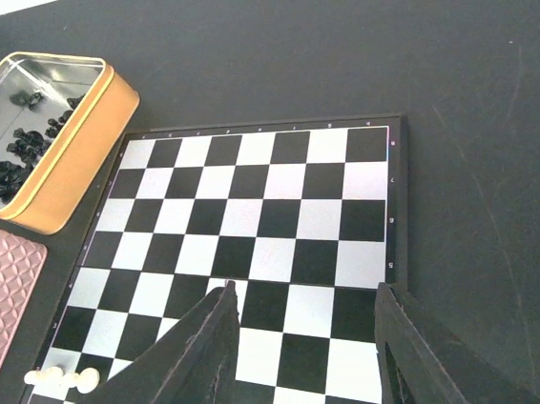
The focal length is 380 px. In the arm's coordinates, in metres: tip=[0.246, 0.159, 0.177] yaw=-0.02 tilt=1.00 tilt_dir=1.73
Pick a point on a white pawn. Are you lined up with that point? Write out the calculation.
White pawn: pixel (50, 375)
Spot straight below the gripper: (373, 355)
Error right in the picture ≈ -0.231 m
Error up in the picture ≈ -0.012 m
Picture right, in the arm's axes = (cos(yaw), sin(yaw)) = (cos(-0.02), sin(-0.02)) = (1.000, -0.020)
Picture up, in the arm's axes = (-sin(yaw), cos(yaw)) = (0.020, 1.000)
Move = error right × picture right + error up × picture up = -0.231 × (1.000, -0.020) + (-0.012) × (0.020, 1.000) = (-0.231, -0.007) m
Goal = tip + move = (0.246, 0.159) + (-0.231, -0.007) = (0.015, 0.152) m
Length of the move = √((-0.231)² + (-0.007)²) = 0.231 m
Lined up (within 0.02 m)? 0.231 ≥ 0.02, so no
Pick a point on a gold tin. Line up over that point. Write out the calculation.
Gold tin: pixel (44, 204)
Spot straight below the gripper: (373, 355)
Error right in the picture ≈ -0.288 m
Error up in the picture ≈ 0.129 m
Picture right, in the arm's axes = (cos(yaw), sin(yaw)) = (cos(-0.02), sin(-0.02)) = (1.000, -0.020)
Picture up, in the arm's axes = (-sin(yaw), cos(yaw)) = (0.020, 1.000)
Move = error right × picture right + error up × picture up = -0.288 × (1.000, -0.020) + 0.129 × (0.020, 1.000) = (-0.285, 0.135) m
Goal = tip + move = (0.246, 0.159) + (-0.285, 0.135) = (-0.039, 0.294) m
Length of the move = √((-0.285)² + 0.135²) = 0.315 m
Lined up already (within 0.02 m)? 0.315 ≥ 0.02, so no
